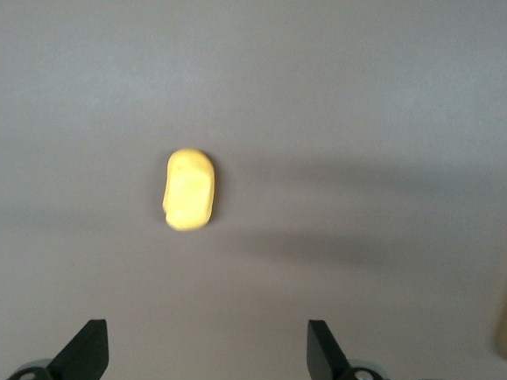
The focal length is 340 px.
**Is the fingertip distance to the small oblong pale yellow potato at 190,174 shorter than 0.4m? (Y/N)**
Y.

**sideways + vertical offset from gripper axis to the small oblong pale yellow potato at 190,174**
Left 0.032m, up 0.086m.

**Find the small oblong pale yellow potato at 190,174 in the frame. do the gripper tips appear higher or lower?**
Lower.

